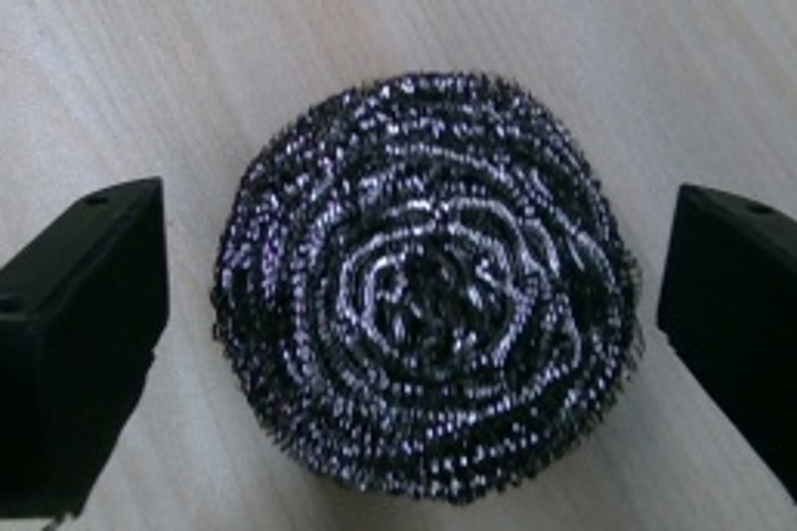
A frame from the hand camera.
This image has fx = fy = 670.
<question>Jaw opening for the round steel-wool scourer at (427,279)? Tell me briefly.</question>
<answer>The true width of the round steel-wool scourer at (427,279) is 0.054 m.</answer>
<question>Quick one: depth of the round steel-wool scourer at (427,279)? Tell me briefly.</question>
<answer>The distance from the camera to the round steel-wool scourer at (427,279) is 0.083 m.</answer>
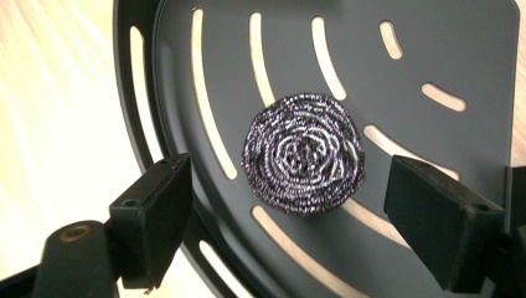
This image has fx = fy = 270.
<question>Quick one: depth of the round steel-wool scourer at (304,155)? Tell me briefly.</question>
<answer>The distance from the camera to the round steel-wool scourer at (304,155) is 0.118 m.</answer>
